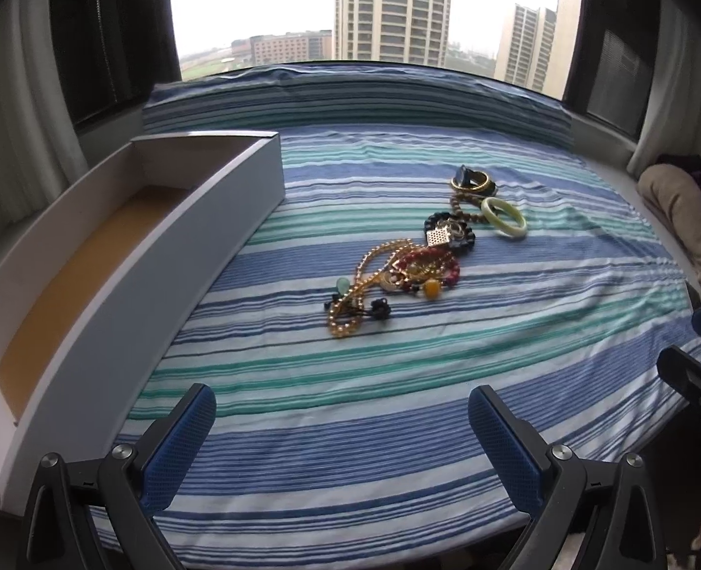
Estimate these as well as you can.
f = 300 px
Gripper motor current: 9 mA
Q: How far does the spot at x=443, y=157 lie from the point of view of this shot? [centimetres]
A: 53
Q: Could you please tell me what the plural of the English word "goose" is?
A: The plural of "goose" is "geese".
Q: Find the distance between the point at pixel x=447, y=230 and the camera. [centimetres]
A: 35
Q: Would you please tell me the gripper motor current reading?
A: The gripper motor current is 9 mA.
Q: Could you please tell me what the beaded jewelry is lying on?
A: The beaded jewelry is lying on a striped cloth.
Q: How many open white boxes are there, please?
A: There is one open white box.
Q: For my depth test, please say which of the spot at x=519, y=80 and the spot at x=364, y=104 is the farther object.
A: spot at x=519, y=80
Q: Need to know the nearer one: the point at pixel x=95, y=262 or the spot at x=340, y=146.
A: point at pixel x=95, y=262
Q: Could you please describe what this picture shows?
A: A robot gripper is facing a striped cloth by a window, with a pile of beaded jewelry and bangles on it and an open white box to the left.
